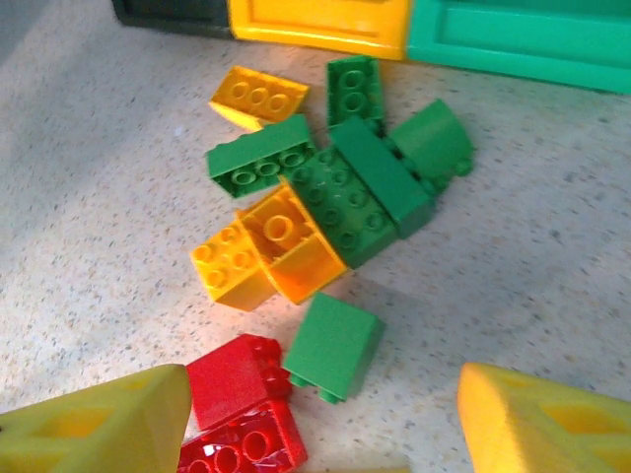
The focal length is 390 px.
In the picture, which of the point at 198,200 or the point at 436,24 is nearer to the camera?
the point at 436,24

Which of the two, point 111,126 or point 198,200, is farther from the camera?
point 111,126

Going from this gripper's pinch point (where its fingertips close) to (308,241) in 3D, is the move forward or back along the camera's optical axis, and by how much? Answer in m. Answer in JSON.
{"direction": "forward", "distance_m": 0.086}

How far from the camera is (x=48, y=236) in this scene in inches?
11.58

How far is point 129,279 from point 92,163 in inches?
4.49

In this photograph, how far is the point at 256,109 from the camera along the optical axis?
0.245m

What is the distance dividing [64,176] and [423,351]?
303 mm

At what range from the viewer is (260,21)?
9.61 inches

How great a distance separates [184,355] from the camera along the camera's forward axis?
0.227m

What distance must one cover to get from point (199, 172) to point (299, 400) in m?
0.164

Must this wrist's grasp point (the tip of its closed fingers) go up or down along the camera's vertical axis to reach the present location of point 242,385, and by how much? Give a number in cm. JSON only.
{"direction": "down", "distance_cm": 3.3}

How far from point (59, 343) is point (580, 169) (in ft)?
1.084

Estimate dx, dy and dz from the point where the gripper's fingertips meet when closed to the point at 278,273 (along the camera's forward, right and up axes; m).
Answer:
(0.090, -0.020, 0.019)

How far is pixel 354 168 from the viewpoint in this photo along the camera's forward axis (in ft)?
0.646

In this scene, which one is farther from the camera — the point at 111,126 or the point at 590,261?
the point at 111,126

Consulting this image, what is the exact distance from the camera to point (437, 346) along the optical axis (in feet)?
0.615

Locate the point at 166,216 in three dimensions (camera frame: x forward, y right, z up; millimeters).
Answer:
(265, -104, 17)

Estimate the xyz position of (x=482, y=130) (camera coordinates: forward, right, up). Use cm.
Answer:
(21.5, 9.3, 6.2)

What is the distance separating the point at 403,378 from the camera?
18.7 centimetres

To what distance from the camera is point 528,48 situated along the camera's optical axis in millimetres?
182

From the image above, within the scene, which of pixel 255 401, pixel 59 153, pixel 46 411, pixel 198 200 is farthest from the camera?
pixel 59 153

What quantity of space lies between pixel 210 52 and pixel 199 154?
93mm

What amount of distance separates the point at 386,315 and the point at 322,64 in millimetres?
176

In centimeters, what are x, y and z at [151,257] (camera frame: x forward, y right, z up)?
(25.7, -11.1, -1.2)

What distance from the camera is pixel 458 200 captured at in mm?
207

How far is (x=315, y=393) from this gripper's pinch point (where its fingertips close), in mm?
113

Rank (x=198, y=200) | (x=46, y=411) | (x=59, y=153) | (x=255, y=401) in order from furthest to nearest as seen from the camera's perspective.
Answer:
(x=59, y=153), (x=198, y=200), (x=255, y=401), (x=46, y=411)
